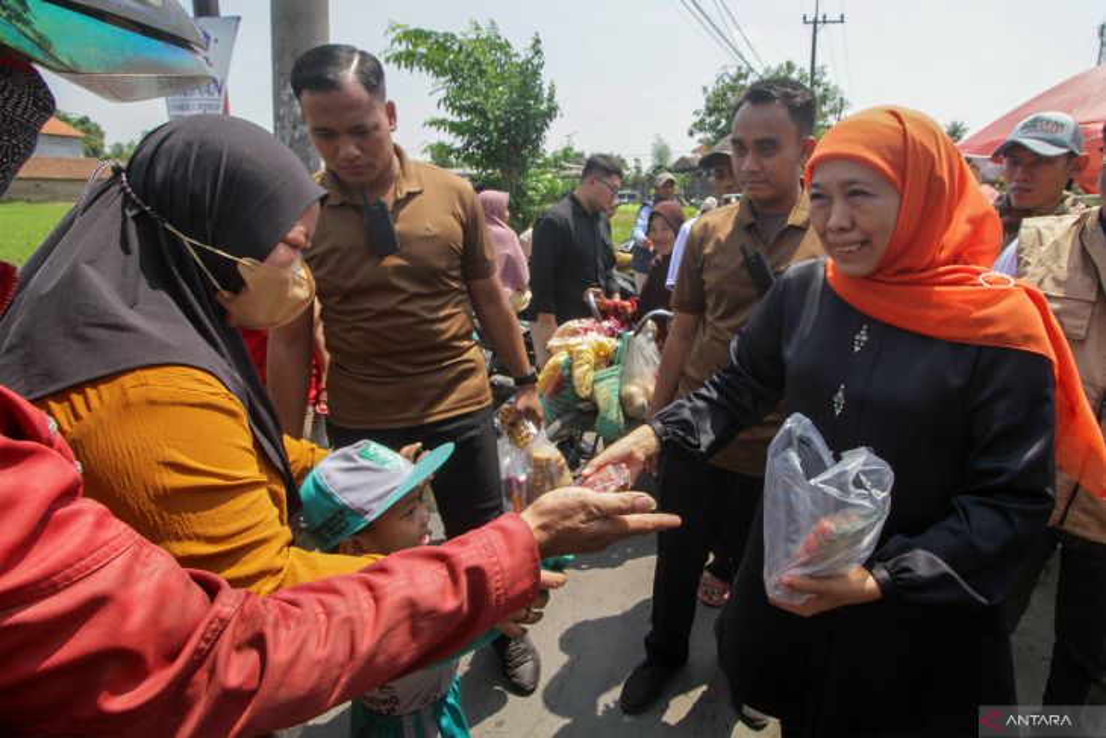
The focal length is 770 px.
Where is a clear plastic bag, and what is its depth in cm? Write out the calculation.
Location: (818, 506)
Opposite edges: (797, 603), (820, 434)
Size in pixels = sqrt((820 - 797)^2 + (603 - 434)^2) = 171 px
Physical size ≈ 24.6 cm
Depth = focal length * physical size / size in pixels = 770 * 24.6 / 171 = 110.8 cm
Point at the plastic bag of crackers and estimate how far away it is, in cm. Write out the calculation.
Location: (532, 458)
Opposite edges: (509, 403), (540, 494)
Size in pixels = sqrt((540 - 509)^2 + (494 - 403)^2) = 96 px
Physical size ≈ 19.2 cm
Depth = focal length * physical size / size in pixels = 770 * 19.2 / 96 = 154.0 cm
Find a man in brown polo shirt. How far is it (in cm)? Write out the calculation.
Location: (400, 303)
Opposite edges: (328, 44), (518, 690)
Size in pixels = sqrt((518 - 328)^2 + (690 - 44)^2) = 673 px
Physical size ≈ 162.0 cm
Depth = focal length * physical size / size in pixels = 770 * 162.0 / 673 = 185.3 cm
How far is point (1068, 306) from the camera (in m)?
1.604
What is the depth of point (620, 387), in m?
2.640
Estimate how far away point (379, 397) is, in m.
1.864
